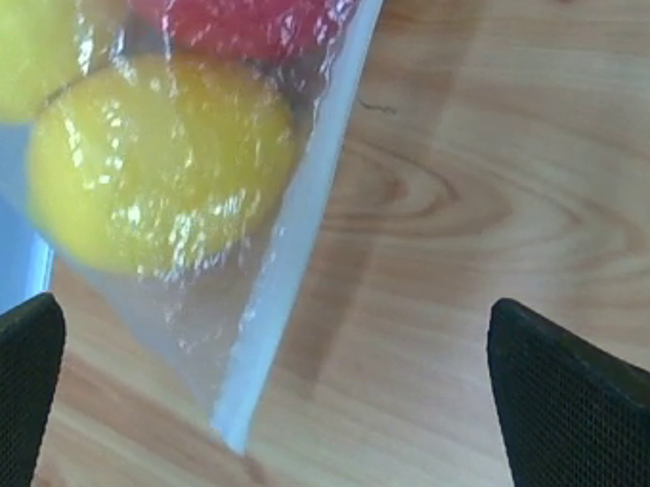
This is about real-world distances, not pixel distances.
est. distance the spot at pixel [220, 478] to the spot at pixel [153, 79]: 15.7cm.
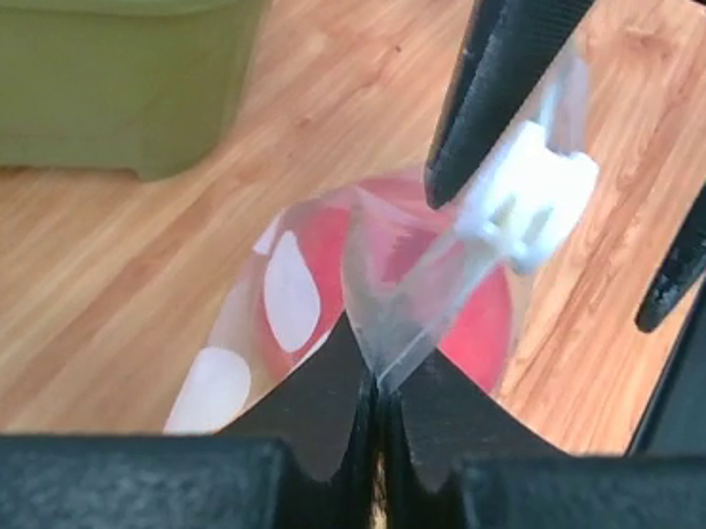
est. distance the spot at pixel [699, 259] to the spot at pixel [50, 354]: 32.0cm.
